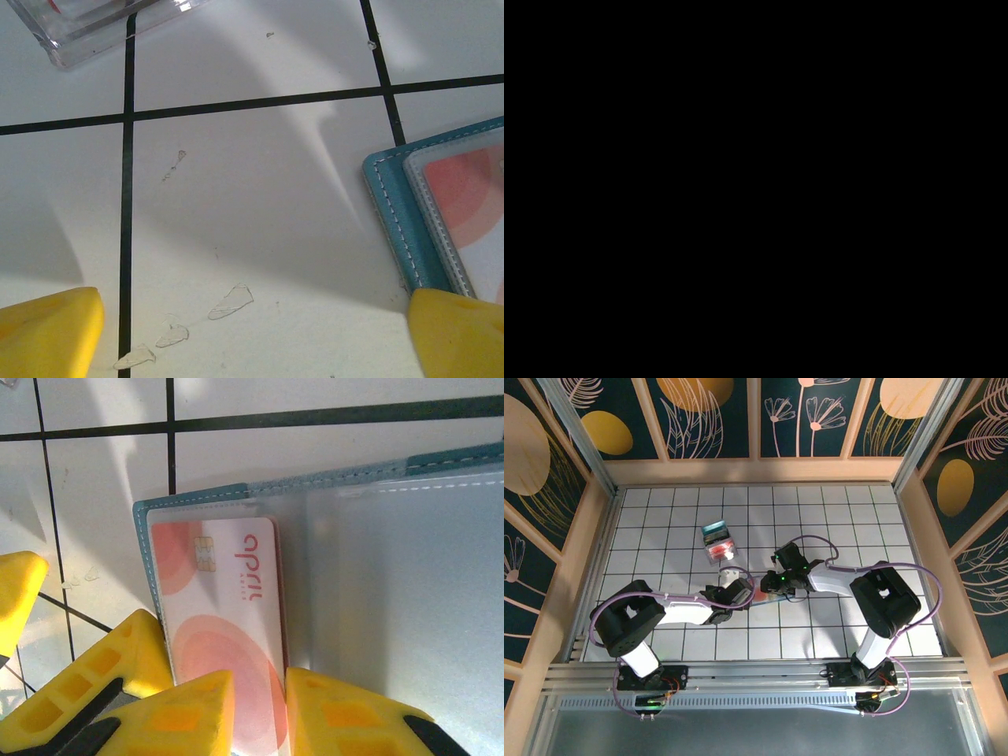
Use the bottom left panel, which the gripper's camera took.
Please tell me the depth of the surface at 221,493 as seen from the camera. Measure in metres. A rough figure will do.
About 0.10 metres
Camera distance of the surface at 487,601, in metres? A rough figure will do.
About 0.06 metres
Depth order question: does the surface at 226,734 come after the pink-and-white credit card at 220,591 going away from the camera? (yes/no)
No
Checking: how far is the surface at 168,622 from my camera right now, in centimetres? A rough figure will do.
About 12 centimetres
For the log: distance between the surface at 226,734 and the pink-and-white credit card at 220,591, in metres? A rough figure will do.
About 0.04 metres
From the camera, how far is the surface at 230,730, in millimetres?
About 89 millimetres
